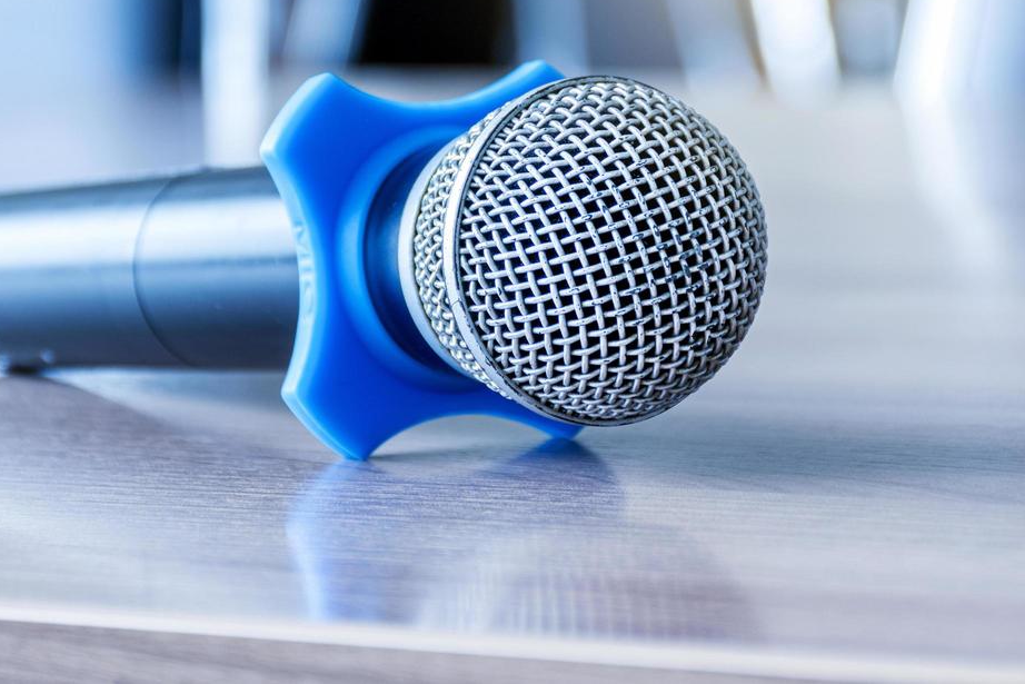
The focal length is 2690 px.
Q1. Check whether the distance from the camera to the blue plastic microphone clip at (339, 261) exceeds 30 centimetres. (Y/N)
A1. Y.

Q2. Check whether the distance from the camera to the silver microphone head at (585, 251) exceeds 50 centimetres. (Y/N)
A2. N.

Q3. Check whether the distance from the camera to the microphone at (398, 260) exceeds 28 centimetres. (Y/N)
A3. Y.

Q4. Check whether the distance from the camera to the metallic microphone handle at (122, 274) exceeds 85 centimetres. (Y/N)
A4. N.

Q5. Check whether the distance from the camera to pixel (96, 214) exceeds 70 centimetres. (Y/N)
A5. N.

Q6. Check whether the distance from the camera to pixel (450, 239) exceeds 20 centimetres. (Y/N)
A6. Y.

